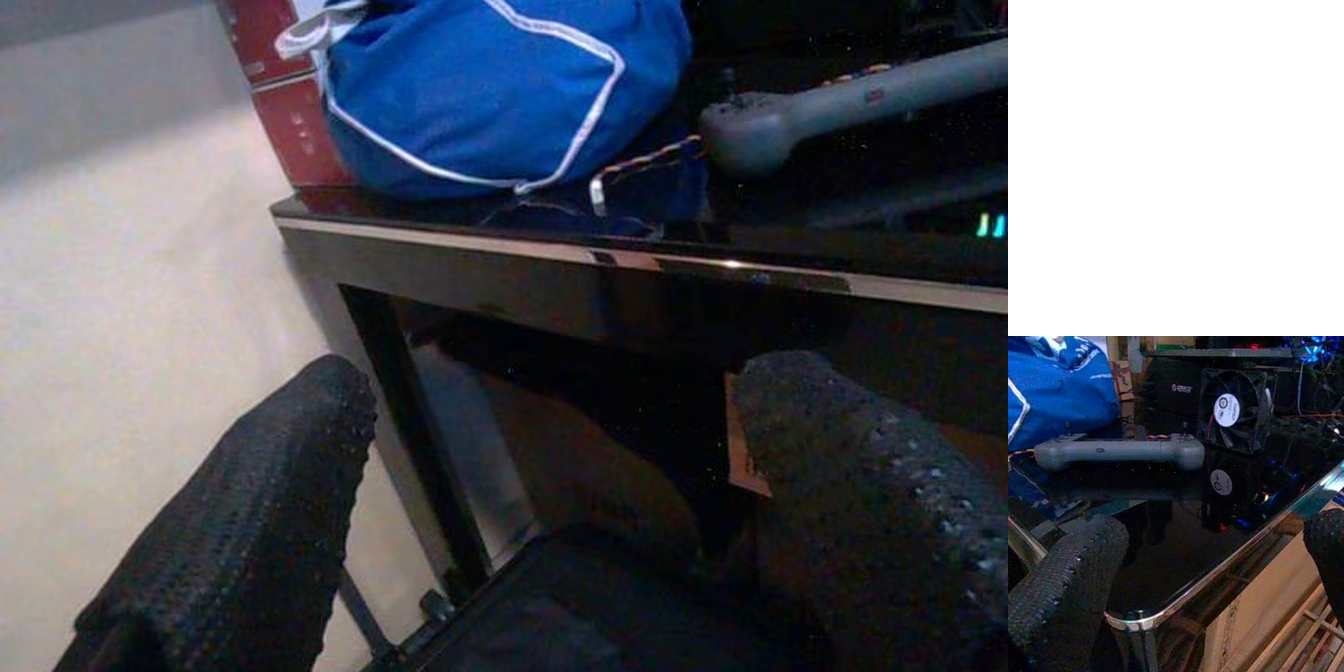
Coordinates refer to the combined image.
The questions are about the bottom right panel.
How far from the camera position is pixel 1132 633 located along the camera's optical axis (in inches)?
6.97

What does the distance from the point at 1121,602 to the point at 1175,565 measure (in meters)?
0.05

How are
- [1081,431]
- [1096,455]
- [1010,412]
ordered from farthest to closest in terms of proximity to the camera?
[1081,431] > [1010,412] > [1096,455]

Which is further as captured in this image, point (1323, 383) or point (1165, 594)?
point (1323, 383)

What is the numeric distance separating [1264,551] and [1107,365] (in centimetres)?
44.8

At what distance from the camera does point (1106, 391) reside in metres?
0.51

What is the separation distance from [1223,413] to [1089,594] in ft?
1.30

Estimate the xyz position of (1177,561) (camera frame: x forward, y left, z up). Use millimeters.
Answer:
(219, -2, -44)

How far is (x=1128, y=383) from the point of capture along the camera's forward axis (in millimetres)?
815

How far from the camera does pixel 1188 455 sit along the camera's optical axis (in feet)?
1.10

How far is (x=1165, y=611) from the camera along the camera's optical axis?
0.18m

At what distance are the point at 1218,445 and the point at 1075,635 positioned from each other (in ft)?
1.36

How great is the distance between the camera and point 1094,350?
0.51 metres

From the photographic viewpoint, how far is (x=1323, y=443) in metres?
0.46

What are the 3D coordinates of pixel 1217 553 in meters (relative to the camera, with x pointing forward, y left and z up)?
(0.225, -0.033, -0.040)

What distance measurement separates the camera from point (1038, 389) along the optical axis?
425 mm

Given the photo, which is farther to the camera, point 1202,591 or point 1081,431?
point 1081,431
